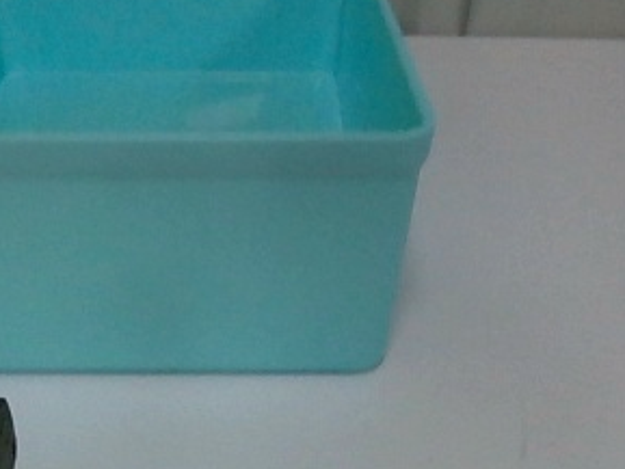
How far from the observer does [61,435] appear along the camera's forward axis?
30.7 cm

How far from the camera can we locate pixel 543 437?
1.037 feet

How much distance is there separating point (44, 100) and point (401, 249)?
33.1 cm

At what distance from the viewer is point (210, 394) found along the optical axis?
327 millimetres

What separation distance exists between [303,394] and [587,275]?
0.160m

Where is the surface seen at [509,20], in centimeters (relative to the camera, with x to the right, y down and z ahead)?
(14.5, -15.8, 64.1)

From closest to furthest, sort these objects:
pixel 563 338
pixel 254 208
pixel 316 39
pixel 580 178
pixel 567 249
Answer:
pixel 254 208 < pixel 563 338 < pixel 567 249 < pixel 580 178 < pixel 316 39

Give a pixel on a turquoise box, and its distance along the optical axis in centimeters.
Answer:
(87, 240), 29.1 centimeters

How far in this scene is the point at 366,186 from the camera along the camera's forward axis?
282 millimetres

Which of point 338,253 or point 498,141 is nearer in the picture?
point 338,253

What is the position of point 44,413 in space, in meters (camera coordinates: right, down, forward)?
(-0.099, 0.066, 0.315)

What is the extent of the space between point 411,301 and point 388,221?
95 mm

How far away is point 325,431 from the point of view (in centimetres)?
31.4

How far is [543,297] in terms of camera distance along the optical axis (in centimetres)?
39.1

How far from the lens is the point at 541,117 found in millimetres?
578

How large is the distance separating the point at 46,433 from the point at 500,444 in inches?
6.42

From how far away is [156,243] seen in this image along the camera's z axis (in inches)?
11.53

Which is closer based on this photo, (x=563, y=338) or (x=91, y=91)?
(x=563, y=338)
